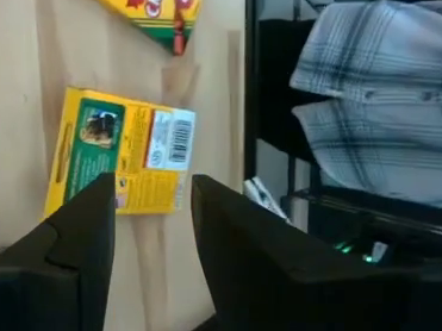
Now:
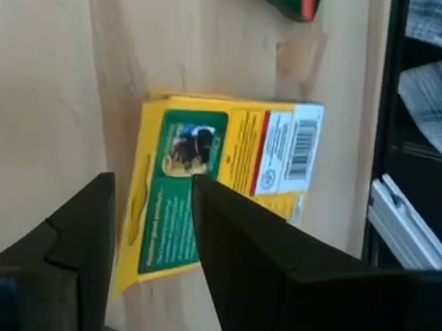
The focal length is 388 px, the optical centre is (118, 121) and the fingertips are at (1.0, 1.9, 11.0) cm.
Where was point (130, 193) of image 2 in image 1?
[57, 148]
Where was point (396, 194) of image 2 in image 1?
[262, 191]
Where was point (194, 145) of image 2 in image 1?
[102, 124]
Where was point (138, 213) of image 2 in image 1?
[63, 163]
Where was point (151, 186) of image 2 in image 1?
[73, 148]
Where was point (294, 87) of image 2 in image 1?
[177, 99]
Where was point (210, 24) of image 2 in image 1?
[114, 50]
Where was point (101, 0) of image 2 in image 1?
[44, 28]
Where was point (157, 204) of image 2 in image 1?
[77, 160]
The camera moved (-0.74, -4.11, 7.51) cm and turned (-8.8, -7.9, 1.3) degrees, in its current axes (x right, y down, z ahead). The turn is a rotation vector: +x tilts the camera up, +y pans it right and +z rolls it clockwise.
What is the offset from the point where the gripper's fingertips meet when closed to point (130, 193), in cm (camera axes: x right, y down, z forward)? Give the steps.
Match in image 1: (57, 148)
Lens distortion: small
Corrected for the turn = (57, 148) rotated by (8.8, 7.9, -1.3) degrees = (111, 89)
Shift in y = 89 - 193 = -104 px
Pixels from centre = 89 - 121 = -32 px
Depth = (focal length * move down - pixels from centre * move ahead) / shift = (388 * (-4.11) - (-32) * 7.51) / (-104) = (-1594.68 - (-240.32)) / (-104) = -1354.36 / (-104) = 13.0 cm
Right of the camera = (x - centre x) * depth / focal length = (130 - 118) * 13.0 / 388 = 0.4 cm
Down from the camera = (y - centre y) * depth / focal length = (193 - 121) * 13.0 / 388 = 2.4 cm
From the fingertips = (right, down, depth) - fingertips = (0.4, 2.4, 13.0) - (1.0, 1.9, 11.0) = (-0.6, 0.5, 2.0) cm
Between the fingers? no
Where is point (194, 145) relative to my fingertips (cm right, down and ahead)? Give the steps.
Match in image 1: (102, 124)
Lens distortion: small
Corrected for the turn = (102, 124) rotated by (8.8, 7.9, -1.3) degrees = (155, 64)
Shift in y = 64 - 145 = -81 px
Pixels from centre = 64 - 121 = -57 px
Depth = (focal length * move down - pixels from centre * move ahead) / shift = (388 * (-4.11) - (-57) * 7.51) / (-81) = (-1594.68 - (-428.07)) / (-81) = -1166.61 / (-81) = 14.4 cm
Right of the camera = (x - centre x) * depth / focal length = (194 - 118) * 14.4 / 388 = 2.8 cm
Down from the camera = (y - centre y) * depth / focal length = (145 - 121) * 14.4 / 388 = 0.9 cm
From the fingertips = (right, down, depth) - fingertips = (2.8, 0.9, 14.4) - (1.0, 1.9, 11.0) = (1.8, -1.0, 3.4) cm
Between the fingers? no
